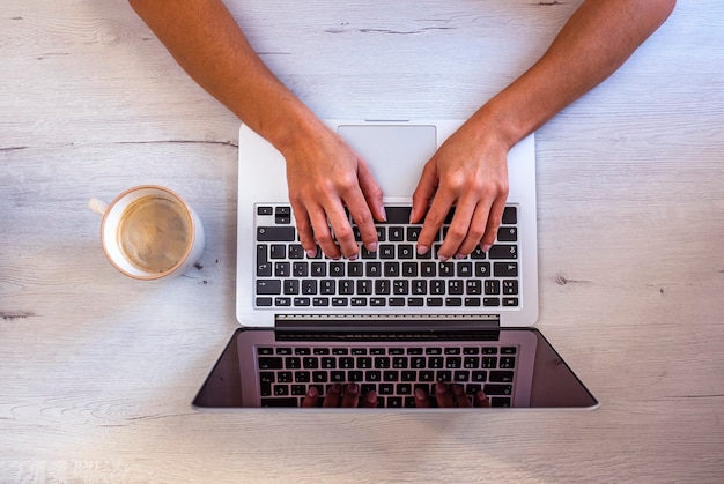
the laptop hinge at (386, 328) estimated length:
231 millimetres
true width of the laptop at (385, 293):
310 millimetres
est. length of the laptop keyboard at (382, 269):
274 millimetres
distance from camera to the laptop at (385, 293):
840 millimetres
